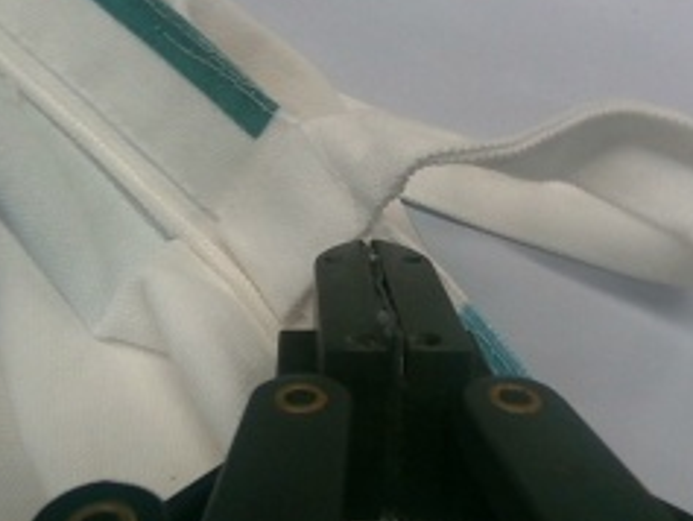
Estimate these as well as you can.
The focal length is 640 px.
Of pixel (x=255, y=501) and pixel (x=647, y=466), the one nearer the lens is pixel (x=255, y=501).
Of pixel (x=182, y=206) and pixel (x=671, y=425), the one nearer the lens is pixel (x=182, y=206).
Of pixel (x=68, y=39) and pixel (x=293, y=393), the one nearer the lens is pixel (x=293, y=393).
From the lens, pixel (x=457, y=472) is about 3 in away.
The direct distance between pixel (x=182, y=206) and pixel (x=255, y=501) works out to 3 in.
